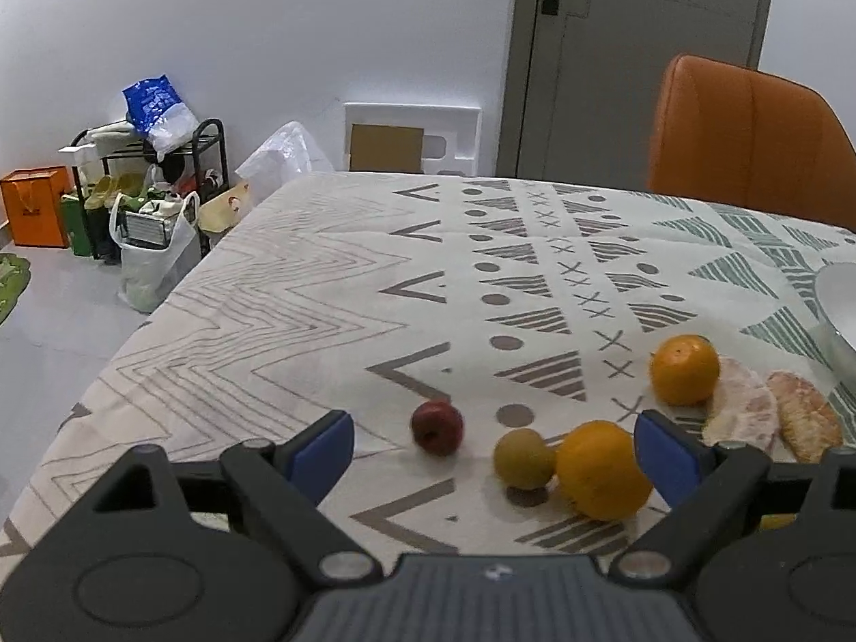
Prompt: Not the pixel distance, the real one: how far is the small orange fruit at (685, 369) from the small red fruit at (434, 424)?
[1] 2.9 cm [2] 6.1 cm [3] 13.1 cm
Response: [3]

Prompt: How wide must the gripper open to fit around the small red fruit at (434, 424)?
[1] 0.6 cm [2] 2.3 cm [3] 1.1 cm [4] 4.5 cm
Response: [2]

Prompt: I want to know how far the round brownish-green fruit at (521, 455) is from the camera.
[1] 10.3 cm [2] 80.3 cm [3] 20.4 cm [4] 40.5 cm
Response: [3]

